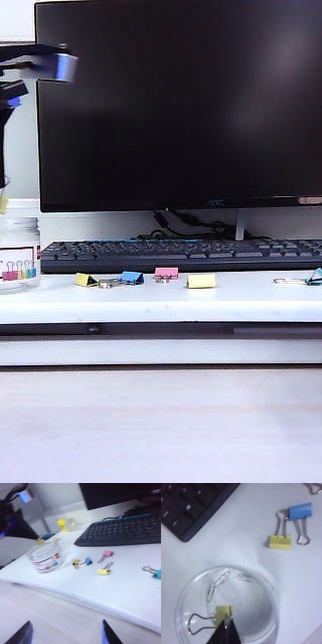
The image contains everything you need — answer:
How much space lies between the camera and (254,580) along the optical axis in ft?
0.654

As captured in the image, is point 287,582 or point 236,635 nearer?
point 236,635

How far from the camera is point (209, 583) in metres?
0.214

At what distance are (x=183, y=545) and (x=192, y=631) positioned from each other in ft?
0.408

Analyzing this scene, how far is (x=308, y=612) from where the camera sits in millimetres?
183

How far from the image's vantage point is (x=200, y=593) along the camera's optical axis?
0.217 meters

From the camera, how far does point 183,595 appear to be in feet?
0.732

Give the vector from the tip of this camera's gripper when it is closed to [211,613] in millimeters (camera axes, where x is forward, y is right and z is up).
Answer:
(116, -34, -31)

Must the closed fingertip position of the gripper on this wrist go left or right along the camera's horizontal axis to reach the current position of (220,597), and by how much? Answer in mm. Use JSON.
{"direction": "left", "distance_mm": 20}

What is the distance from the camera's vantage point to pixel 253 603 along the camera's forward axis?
197 mm

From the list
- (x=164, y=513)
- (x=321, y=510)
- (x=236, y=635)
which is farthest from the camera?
(x=164, y=513)

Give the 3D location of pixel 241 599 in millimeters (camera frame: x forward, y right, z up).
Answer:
(201, 0, -48)

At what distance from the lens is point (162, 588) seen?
0.232 meters

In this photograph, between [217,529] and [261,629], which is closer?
[261,629]

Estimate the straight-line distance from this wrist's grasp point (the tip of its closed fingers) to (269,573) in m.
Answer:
0.113

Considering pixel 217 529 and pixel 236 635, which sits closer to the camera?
pixel 236 635

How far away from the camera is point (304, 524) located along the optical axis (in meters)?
0.188

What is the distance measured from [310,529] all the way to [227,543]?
107 millimetres

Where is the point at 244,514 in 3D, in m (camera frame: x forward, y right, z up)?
(0.206, 0.004, 0.066)

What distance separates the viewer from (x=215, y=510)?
0.208 metres

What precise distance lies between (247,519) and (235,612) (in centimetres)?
12.6

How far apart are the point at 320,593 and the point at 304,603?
0.074 ft

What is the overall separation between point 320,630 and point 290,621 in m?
0.035

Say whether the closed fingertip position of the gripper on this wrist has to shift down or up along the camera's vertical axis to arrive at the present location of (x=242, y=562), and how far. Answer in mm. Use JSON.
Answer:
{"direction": "up", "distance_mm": 40}

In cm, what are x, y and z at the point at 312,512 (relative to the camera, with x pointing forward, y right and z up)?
(18.6, 8.7, 6.3)

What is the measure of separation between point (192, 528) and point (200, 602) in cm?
10.2

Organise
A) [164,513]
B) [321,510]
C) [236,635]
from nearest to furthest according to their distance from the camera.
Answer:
[236,635] → [321,510] → [164,513]
